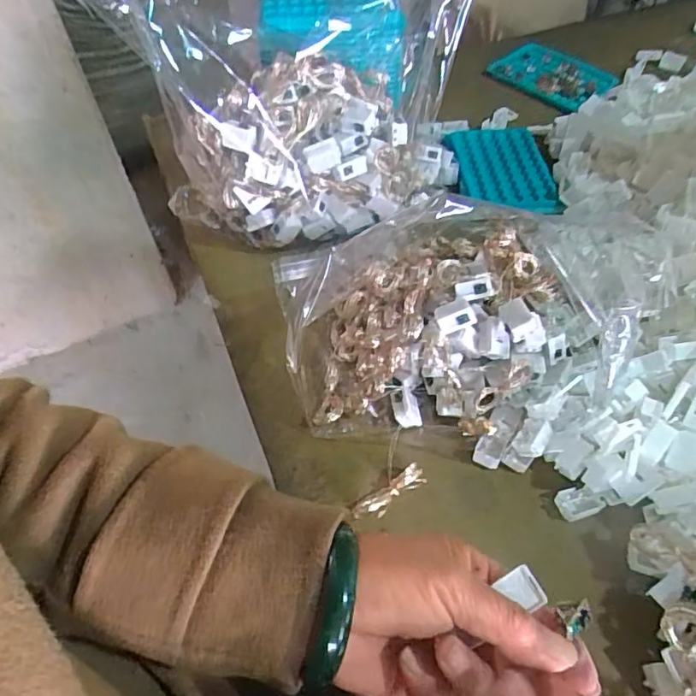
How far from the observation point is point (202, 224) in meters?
0.51

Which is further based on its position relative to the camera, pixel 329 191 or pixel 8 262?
pixel 8 262

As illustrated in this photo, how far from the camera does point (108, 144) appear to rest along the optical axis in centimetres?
94.1

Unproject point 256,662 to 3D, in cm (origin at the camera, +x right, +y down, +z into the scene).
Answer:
(-4.0, 13.7, 24.2)

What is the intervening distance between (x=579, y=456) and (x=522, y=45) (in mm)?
546

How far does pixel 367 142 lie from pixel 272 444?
0.822ft

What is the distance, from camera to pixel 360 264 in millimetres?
441

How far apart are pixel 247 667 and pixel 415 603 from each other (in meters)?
0.08

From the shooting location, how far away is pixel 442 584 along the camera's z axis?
237 mm

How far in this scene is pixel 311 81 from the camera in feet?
1.40

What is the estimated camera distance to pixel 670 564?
0.31 m

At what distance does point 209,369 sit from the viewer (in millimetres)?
1273

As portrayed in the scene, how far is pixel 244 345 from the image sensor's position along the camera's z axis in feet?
1.42

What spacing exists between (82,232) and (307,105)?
0.79m

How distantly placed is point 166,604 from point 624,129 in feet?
1.69

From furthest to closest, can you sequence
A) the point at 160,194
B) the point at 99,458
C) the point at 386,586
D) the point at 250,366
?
the point at 160,194, the point at 250,366, the point at 99,458, the point at 386,586

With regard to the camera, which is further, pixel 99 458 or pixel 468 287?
pixel 468 287

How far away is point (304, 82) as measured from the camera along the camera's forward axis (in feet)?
1.40

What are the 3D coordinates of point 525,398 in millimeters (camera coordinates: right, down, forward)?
(125, 35, 391)

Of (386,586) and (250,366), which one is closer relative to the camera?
(386,586)

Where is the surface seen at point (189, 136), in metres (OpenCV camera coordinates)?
(-0.125, -0.167, 0.438)

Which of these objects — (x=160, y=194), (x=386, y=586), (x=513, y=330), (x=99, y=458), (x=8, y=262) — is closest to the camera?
(x=386, y=586)

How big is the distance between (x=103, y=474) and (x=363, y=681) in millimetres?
154
